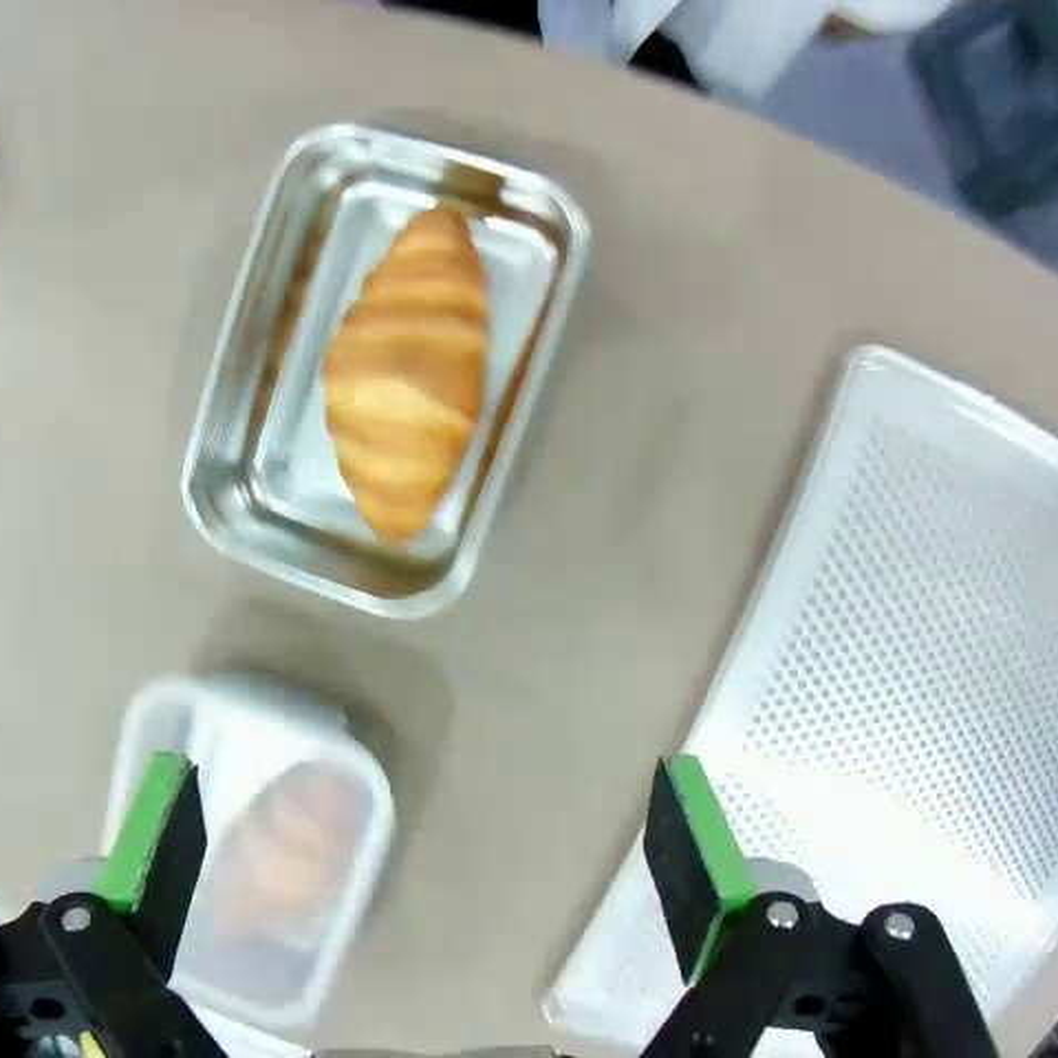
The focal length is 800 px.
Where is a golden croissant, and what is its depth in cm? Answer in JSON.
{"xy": [404, 364], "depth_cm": 31.1}
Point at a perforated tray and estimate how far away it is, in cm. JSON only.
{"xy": [913, 732], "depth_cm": 35.5}
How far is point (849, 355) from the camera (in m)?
0.326
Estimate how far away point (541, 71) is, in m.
0.320
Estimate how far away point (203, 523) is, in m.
0.331
